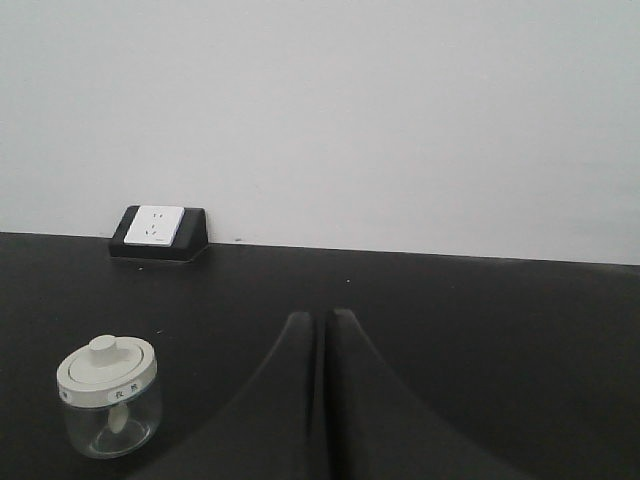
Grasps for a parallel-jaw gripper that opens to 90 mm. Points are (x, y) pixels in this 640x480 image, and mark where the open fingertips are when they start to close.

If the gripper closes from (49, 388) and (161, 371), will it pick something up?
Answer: Yes

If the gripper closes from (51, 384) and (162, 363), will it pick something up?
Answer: Yes

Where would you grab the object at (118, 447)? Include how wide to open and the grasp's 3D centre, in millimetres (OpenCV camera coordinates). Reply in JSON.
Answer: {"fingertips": [[51, 391], [162, 360]], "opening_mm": 90, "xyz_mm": [-184, 134, 440]}

